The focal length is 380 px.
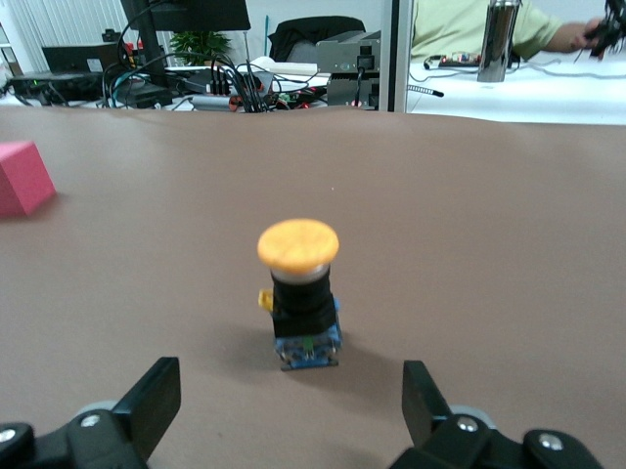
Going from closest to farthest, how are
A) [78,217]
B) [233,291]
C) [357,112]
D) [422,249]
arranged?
[233,291] → [422,249] → [78,217] → [357,112]

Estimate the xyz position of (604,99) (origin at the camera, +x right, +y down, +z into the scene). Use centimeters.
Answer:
(52.7, -25.5, 68.6)

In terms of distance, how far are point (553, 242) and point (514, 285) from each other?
7.1cm

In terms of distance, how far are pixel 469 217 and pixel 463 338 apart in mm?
148

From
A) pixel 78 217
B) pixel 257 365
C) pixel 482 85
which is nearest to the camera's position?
pixel 257 365

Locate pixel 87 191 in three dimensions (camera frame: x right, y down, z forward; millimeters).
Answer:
(-263, -54, 432)

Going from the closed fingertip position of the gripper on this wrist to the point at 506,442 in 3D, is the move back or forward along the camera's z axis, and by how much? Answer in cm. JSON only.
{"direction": "back", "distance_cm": 6.0}

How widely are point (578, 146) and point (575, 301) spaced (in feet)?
1.042

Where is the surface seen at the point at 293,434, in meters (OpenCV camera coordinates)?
(-0.010, 0.091, 0.175)

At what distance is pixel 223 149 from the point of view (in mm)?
536

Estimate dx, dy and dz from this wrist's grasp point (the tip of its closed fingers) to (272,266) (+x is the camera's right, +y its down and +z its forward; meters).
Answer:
(-0.010, -0.049, 0.014)

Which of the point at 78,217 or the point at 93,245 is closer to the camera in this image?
the point at 93,245

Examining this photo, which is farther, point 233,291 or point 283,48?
point 283,48

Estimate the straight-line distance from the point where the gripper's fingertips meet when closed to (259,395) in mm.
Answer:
40

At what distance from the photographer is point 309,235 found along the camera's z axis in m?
0.188

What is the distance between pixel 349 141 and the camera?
52.2cm

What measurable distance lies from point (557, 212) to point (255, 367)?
0.292 meters

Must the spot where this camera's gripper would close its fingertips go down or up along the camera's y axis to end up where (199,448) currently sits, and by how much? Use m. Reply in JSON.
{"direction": "down", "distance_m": 0.034}

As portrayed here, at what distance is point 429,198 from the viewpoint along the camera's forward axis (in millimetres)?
369

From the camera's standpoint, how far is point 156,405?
0.422ft

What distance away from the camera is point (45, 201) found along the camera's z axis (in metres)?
0.414

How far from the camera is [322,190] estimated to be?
0.398 m

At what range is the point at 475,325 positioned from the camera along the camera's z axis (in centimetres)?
22.5

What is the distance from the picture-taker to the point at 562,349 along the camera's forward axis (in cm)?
20.7

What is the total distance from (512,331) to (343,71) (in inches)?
23.29

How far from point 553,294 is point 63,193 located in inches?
19.25

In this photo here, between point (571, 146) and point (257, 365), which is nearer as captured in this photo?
point (257, 365)
